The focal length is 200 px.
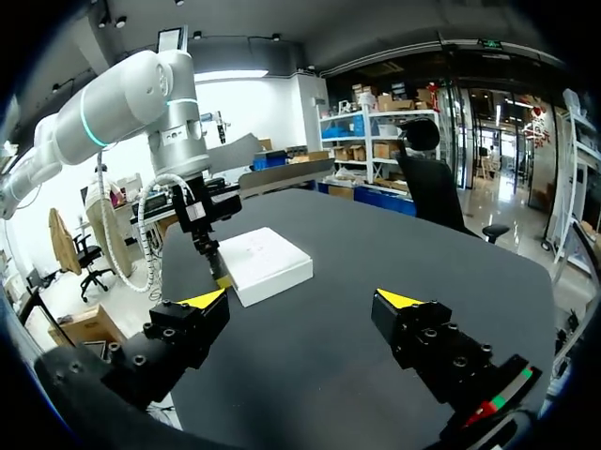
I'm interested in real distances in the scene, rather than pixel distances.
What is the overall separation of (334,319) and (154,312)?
9.59 inches

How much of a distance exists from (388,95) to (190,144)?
2873mm

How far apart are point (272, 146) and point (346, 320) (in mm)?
3799

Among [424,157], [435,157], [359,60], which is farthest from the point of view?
[359,60]

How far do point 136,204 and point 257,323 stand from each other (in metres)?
1.535

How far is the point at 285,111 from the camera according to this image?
3526 millimetres

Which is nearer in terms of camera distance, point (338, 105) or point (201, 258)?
point (201, 258)

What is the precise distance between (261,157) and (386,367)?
2526 millimetres

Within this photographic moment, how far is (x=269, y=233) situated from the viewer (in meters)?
0.441

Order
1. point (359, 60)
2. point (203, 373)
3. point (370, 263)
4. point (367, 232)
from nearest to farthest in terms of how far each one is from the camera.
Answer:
point (203, 373) → point (370, 263) → point (367, 232) → point (359, 60)

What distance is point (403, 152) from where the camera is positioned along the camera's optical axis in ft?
2.549

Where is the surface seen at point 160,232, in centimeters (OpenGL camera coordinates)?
(-125.2, -5.8, -140.9)

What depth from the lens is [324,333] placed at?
9.23 inches

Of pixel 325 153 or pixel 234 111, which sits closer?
pixel 325 153

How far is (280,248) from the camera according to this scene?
1.228 feet

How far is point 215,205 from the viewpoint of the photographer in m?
0.295

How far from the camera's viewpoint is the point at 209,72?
225.8cm

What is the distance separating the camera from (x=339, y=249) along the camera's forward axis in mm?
433

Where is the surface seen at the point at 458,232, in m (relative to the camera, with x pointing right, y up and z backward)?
(0.429, -0.021, -0.419)

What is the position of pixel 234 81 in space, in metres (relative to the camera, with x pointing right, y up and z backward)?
(-1.286, 2.718, -2.823)

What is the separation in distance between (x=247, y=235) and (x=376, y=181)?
9.349 ft

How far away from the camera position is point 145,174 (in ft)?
8.274

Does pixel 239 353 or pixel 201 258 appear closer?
pixel 239 353
